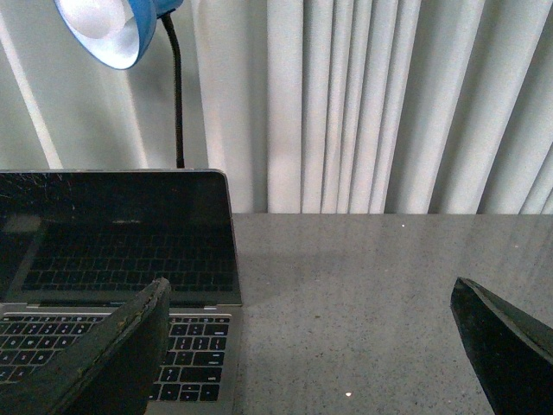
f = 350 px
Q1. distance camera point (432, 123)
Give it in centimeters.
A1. About 54.1 cm.

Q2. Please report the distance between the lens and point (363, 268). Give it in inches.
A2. About 19.6 in.

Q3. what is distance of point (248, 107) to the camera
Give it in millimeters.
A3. About 544 mm.

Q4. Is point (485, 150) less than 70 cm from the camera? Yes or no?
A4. Yes.

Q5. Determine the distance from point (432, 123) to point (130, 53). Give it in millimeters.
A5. About 440 mm.

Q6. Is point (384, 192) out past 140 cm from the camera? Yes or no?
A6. No.

